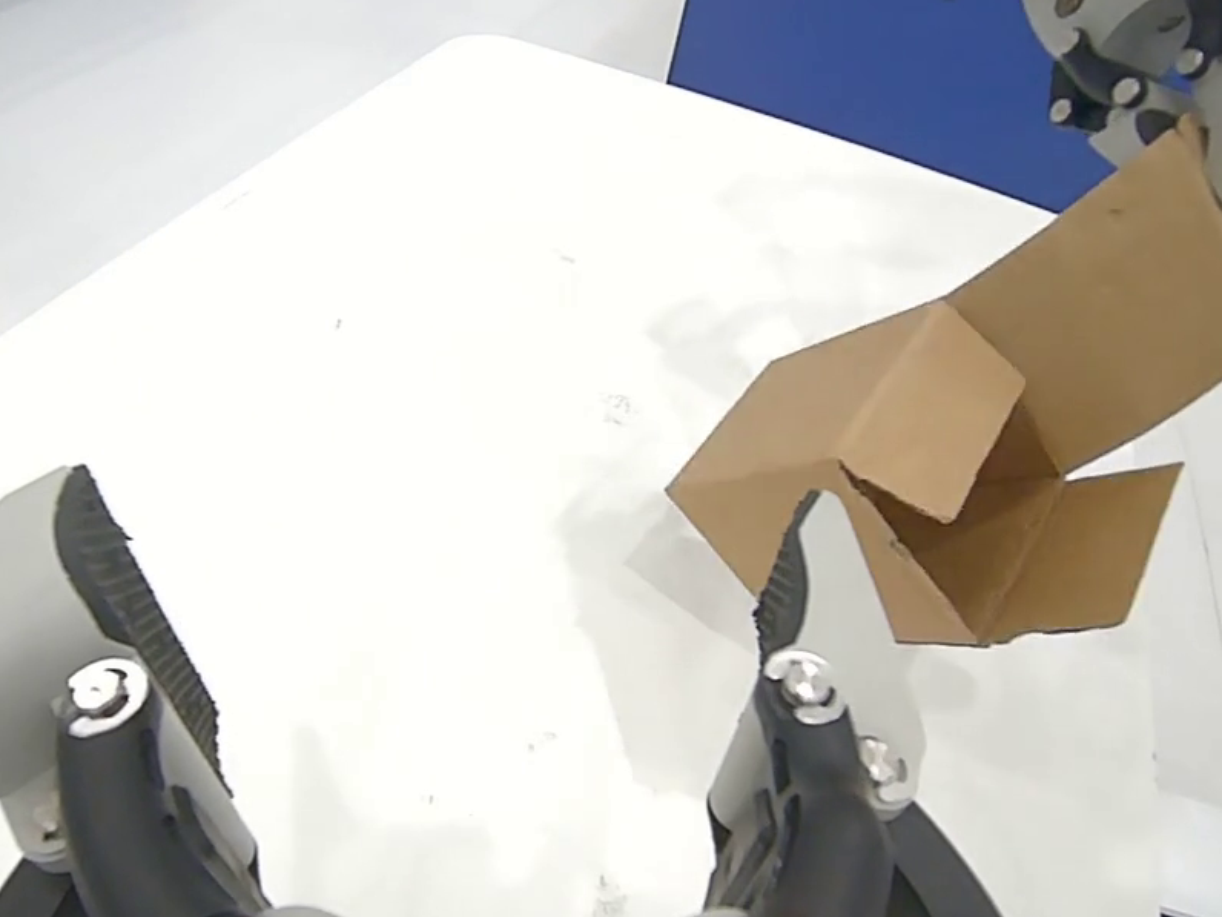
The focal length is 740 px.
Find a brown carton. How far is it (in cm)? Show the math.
Position in the image: (946, 420)
Endpoints: (933, 303), (1118, 622)
Apparent span = sqrt((1118 - 933)^2 + (622 - 303)^2) = 369 px
Actual span: about 12.7 cm
Distance from the camera = focal length * actual span / apparent span = 740 * 12.7 / 369 = 25.5 cm
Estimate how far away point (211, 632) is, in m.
0.300
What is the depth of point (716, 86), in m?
1.011
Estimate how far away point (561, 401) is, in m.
0.401
